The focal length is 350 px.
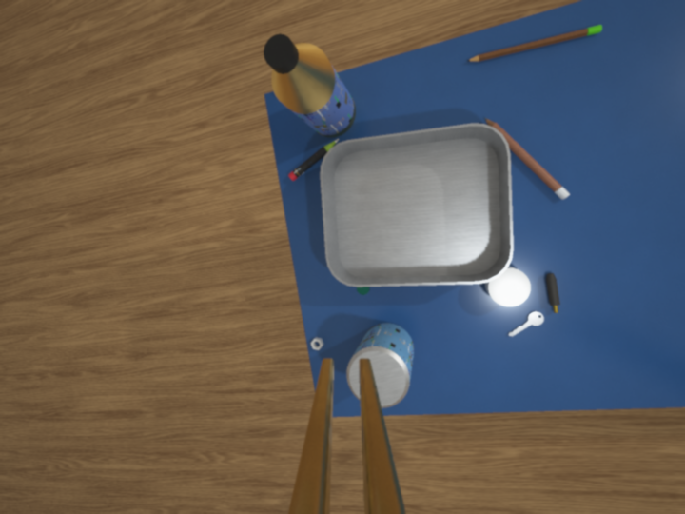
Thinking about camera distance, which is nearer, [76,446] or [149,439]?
[149,439]

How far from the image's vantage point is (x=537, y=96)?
43.3 centimetres

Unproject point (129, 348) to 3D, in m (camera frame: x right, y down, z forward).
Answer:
(-1.086, 0.469, 1.774)

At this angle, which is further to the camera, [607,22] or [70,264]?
[70,264]

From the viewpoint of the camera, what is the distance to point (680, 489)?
1224 mm

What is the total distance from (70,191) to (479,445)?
2.258m

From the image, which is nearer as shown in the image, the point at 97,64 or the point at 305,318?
the point at 305,318

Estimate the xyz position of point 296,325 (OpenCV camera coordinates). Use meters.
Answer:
(-0.204, 0.300, 1.534)

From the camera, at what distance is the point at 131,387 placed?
5.882 feet

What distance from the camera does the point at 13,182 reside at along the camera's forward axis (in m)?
1.871

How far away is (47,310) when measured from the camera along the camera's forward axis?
1892mm

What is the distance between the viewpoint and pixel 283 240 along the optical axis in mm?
1513

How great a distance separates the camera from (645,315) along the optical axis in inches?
16.71

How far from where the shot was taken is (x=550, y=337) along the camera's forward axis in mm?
453

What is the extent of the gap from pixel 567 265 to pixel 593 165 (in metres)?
0.125

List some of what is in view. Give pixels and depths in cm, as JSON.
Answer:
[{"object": "key", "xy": [531, 321], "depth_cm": 45.3}, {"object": "plug", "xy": [553, 291], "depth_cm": 43.7}, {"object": "nut", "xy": [314, 345], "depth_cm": 53.1}, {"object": "bin", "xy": [419, 207], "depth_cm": 47.7}, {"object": "cap", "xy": [509, 287], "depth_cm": 43.2}, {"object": "coin", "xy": [362, 289], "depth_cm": 50.7}]

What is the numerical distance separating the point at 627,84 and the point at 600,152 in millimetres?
81

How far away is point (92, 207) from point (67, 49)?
30.81 inches
